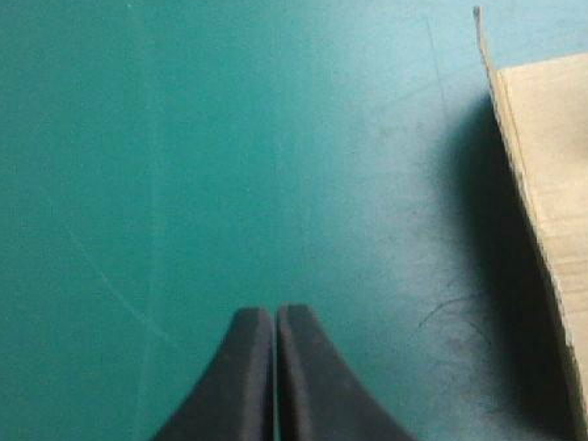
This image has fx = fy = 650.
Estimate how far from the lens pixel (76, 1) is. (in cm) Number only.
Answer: 34.9
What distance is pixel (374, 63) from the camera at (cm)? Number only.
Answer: 32.3
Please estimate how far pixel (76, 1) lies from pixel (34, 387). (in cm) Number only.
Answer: 20.5
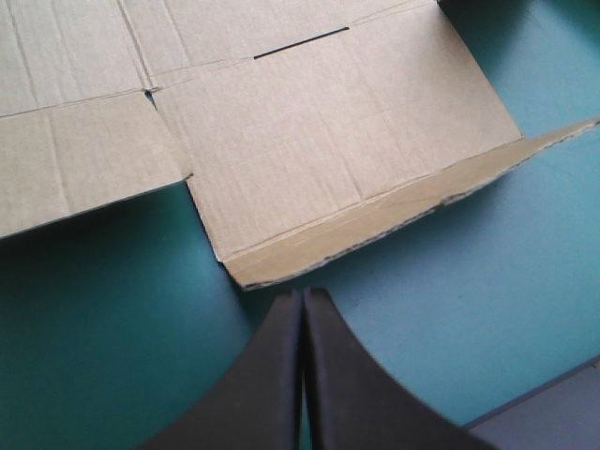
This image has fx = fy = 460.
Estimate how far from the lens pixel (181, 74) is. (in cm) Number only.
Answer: 24.5
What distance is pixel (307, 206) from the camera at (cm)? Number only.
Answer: 22.9
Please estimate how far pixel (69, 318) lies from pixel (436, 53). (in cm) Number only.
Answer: 23.1
